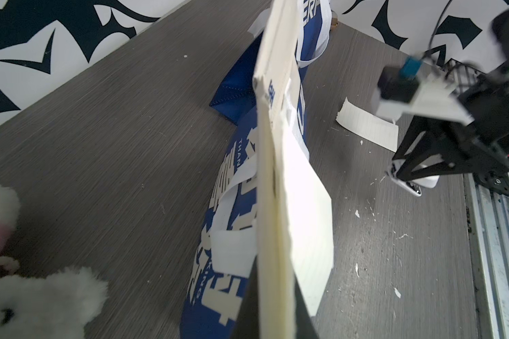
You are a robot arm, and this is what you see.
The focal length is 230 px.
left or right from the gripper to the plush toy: left
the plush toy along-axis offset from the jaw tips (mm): 38
